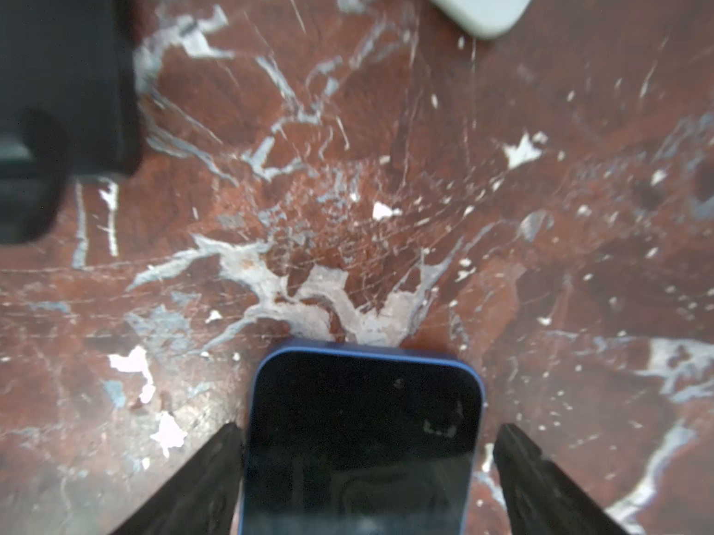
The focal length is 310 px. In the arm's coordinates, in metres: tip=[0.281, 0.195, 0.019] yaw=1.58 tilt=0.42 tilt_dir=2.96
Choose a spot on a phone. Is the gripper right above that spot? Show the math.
Phone: pixel (360, 441)
Going straight down, the gripper lands at: (368, 436)
Offset right in the picture: about -0.002 m
Offset up in the picture: about -0.002 m
Picture right, in the arm's axes = (cos(yaw), sin(yaw)) = (cos(1.58), sin(1.58)) = (-0.009, 1.000)
Picture up, in the arm's axes = (-sin(yaw), cos(yaw)) = (-1.000, -0.009)
Move = offset right * picture right + offset up * picture up = -0.002 * (-0.009, 1.000) + (-0.002) * (-1.000, -0.009) = (0.002, -0.002) m
Target = tip + move = (0.281, 0.195) + (0.002, -0.002) = (0.283, 0.193) m
Length of the move = sqrt(0.002^2 + (-0.002)^2) = 0.003 m
Lined up (within 0.02 m)? 0.003 < 0.02, so yes
